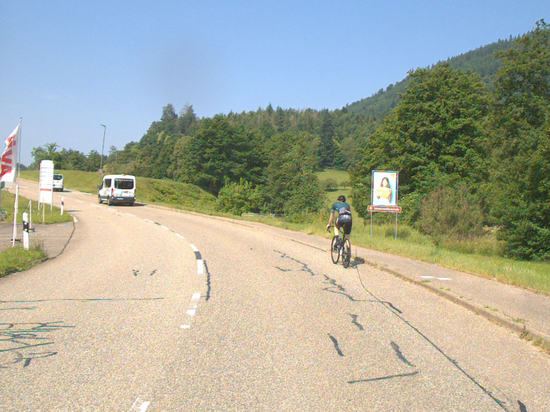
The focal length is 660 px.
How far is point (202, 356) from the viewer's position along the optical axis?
685 cm

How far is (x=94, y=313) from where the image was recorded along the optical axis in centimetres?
937

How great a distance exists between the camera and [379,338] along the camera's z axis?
25.0ft

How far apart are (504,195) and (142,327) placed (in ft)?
147

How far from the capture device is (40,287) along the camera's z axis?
481 inches

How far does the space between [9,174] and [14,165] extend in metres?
0.60

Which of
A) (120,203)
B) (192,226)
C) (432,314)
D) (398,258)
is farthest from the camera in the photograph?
(120,203)

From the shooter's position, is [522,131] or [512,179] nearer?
[522,131]

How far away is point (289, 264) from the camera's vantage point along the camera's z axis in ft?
54.6

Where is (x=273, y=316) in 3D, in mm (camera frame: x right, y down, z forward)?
(-19, 1459, 9167)

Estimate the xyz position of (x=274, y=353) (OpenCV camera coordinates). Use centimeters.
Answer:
(0, 146, 686)

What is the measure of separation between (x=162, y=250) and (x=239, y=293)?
999cm

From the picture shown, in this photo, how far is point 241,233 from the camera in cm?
2936

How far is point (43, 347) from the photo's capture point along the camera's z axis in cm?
722

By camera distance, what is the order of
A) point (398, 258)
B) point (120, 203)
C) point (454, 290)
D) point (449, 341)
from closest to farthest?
1. point (449, 341)
2. point (454, 290)
3. point (398, 258)
4. point (120, 203)

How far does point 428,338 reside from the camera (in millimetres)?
7592

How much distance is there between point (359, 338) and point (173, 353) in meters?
2.14

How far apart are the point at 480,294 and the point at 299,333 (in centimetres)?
398

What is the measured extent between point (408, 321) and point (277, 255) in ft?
34.7

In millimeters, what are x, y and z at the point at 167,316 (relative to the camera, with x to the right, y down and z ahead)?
(-1491, 1463, 9198)

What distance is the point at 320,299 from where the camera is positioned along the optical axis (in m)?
10.7

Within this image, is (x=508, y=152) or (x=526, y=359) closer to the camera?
(x=526, y=359)

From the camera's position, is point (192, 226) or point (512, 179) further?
point (512, 179)
